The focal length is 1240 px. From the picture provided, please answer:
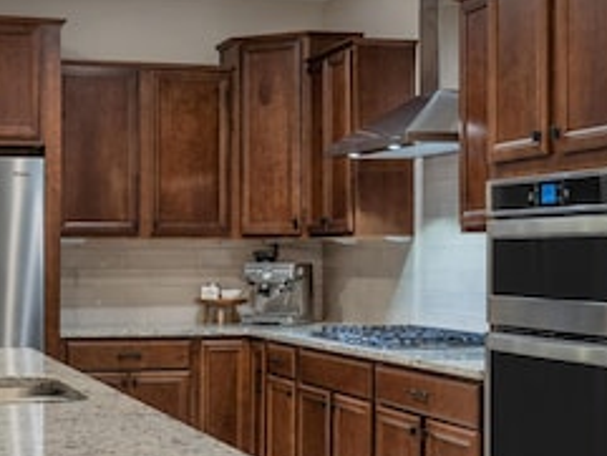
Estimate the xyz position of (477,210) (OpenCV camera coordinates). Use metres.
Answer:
(0.58, -0.06, 4.23)

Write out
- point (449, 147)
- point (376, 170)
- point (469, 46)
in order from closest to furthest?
point (469, 46) → point (449, 147) → point (376, 170)

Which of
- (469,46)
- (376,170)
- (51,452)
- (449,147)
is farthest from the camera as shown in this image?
(376,170)

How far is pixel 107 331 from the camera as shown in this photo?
6142 mm

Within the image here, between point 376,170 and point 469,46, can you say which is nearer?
point 469,46

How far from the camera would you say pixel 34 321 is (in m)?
6.05

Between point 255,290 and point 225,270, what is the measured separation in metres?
0.24

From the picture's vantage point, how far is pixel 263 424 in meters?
6.08

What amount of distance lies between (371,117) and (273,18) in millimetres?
1371

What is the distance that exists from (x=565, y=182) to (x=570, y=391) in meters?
0.58

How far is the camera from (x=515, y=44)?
3.82 metres

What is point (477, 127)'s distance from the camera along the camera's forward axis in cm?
421

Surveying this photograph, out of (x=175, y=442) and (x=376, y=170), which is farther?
(x=376, y=170)

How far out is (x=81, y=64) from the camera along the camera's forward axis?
6492mm

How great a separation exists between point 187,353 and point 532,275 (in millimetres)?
2836

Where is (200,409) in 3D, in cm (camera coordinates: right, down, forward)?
(-52, 91, 619)

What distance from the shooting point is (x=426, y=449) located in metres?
4.42

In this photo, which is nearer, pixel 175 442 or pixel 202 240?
pixel 175 442

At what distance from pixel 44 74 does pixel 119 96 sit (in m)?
0.49

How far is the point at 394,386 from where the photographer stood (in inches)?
184

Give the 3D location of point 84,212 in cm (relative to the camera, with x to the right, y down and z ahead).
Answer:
(-116, -8, 649)

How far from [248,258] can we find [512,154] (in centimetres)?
351

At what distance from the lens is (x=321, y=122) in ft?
21.0
